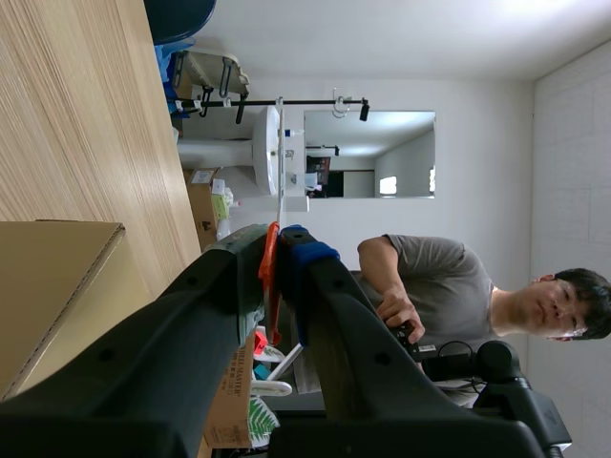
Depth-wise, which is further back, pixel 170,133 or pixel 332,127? pixel 332,127
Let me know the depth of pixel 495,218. 8.0 feet
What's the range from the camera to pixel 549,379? 7.7 feet
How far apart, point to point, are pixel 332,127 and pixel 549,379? 7.1 feet
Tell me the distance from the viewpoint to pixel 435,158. 8.0 feet
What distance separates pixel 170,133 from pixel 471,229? 7.7 feet
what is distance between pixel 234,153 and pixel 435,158 4.2 feet
